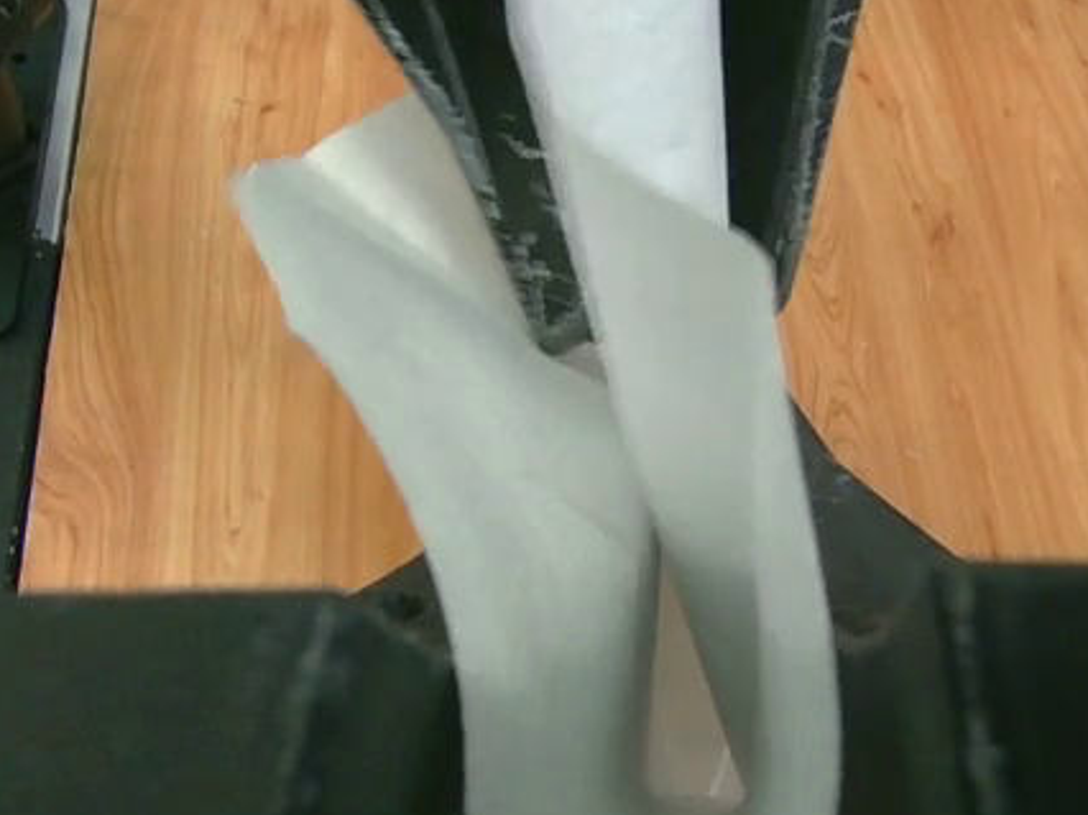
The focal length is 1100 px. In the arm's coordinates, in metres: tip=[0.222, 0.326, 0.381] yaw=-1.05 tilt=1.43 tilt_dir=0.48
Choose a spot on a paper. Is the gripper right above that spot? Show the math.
Paper: at (578, 473)
Spot straight below the gripper: (428, 760)
Gap right in the image ~ -0.017 m (measured parallel to the ground, though from here the point appears right of the landing spot)
Gap up in the image ~ -0.028 m (measured parallel to the ground, though from here the point appears above the landing spot)
Image right, in the arm's axes = (cos(yaw), sin(yaw)) = (cos(-1.05), sin(-1.05)) = (0.498, -0.867)
Image up, in the arm's axes = (-sin(yaw), cos(yaw)) = (0.867, 0.498)
Move = gap right * image right + gap up * image up = -0.017 * (0.498, -0.867) + (-0.028) * (0.867, 0.498) = (-0.033, 0.001) m
New position = tip + move = (0.222, 0.326) + (-0.033, 0.001) = (0.189, 0.327) m
Distance to move = sqrt((-0.033)**2 + 0.001**2) = 0.033 m
Lined up (within 0.02 m)? 0.033 >= 0.02, so no
